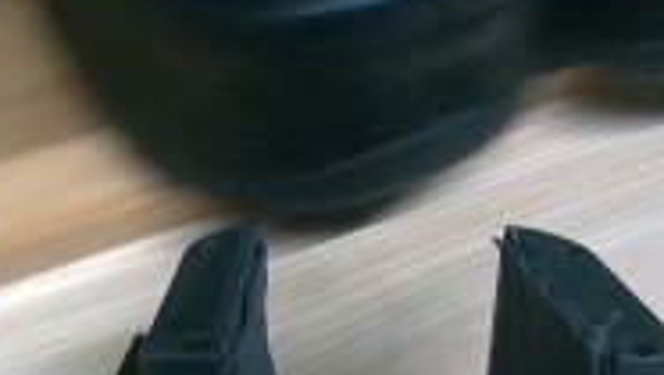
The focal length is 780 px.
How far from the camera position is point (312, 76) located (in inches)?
4.49

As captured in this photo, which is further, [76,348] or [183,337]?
[76,348]

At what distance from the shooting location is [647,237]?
16.0 cm

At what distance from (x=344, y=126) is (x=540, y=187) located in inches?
2.50

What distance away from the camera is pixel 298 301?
14.2 centimetres

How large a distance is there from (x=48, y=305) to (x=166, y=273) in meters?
0.022

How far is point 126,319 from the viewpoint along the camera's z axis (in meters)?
0.136

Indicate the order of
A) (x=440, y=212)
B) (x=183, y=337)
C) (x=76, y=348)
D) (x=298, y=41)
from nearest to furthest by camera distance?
(x=183, y=337), (x=298, y=41), (x=76, y=348), (x=440, y=212)

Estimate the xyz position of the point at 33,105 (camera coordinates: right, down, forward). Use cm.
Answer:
(-6.2, -1.7, 16.2)

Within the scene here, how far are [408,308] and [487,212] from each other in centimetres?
3.0

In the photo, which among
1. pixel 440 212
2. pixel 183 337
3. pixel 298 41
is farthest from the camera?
pixel 440 212

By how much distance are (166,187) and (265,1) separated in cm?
4.8

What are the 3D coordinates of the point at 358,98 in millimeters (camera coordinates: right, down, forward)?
(4, -13, 118)

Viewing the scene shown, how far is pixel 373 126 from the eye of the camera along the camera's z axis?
4.77 inches

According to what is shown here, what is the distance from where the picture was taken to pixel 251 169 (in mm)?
123

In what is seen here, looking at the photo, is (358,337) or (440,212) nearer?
(358,337)

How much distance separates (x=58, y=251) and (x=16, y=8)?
7.1cm

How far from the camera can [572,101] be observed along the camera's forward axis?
18.5 cm

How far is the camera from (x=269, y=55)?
0.112 metres

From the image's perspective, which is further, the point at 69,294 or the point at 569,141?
the point at 569,141

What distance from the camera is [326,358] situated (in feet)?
0.443

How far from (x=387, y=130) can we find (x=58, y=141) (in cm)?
7.2

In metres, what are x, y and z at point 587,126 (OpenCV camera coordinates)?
(0.058, -0.013, 0.180)
